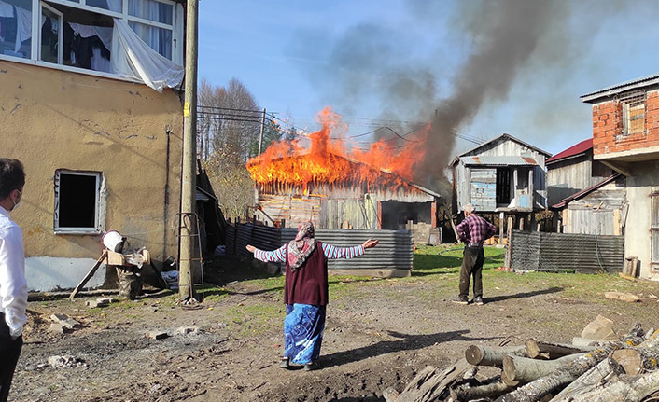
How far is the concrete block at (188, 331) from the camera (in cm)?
696.9
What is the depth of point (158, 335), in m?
6.629
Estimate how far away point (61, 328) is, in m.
6.941
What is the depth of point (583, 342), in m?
5.344
